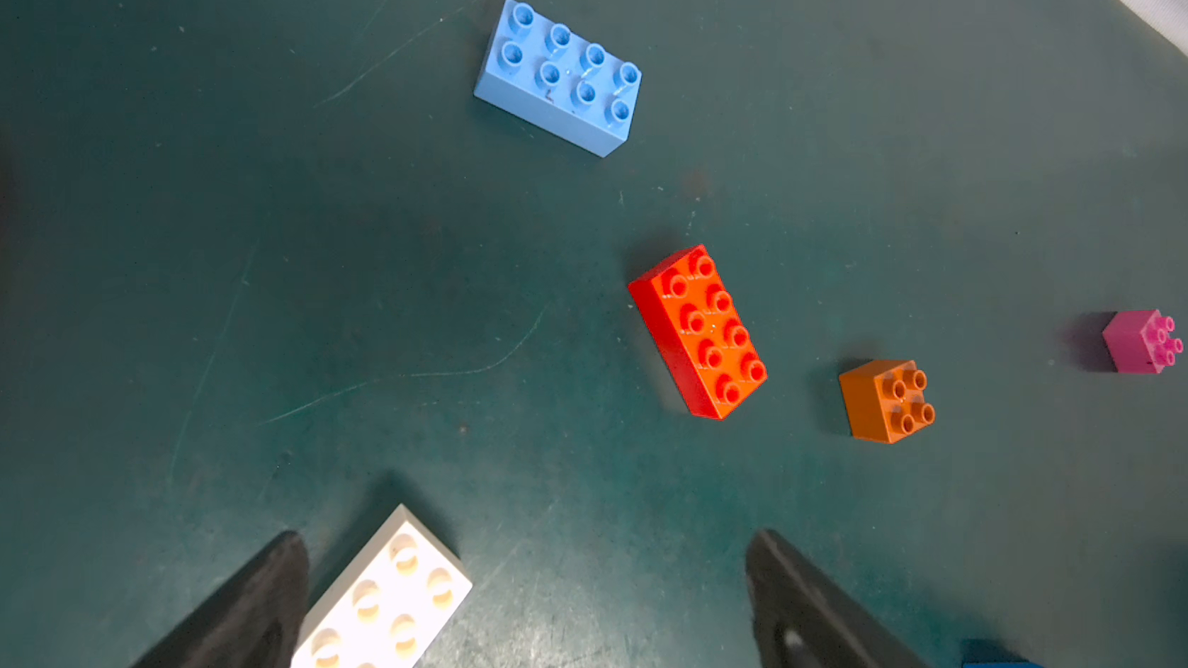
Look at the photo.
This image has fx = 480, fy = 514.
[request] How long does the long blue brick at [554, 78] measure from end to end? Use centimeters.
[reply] I'd say 6.2 centimeters.
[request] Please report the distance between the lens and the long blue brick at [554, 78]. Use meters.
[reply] Approximately 0.183 meters.
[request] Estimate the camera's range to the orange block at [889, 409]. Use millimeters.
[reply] Close to 228 millimeters.
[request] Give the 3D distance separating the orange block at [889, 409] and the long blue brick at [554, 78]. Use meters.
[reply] They're about 0.213 meters apart.
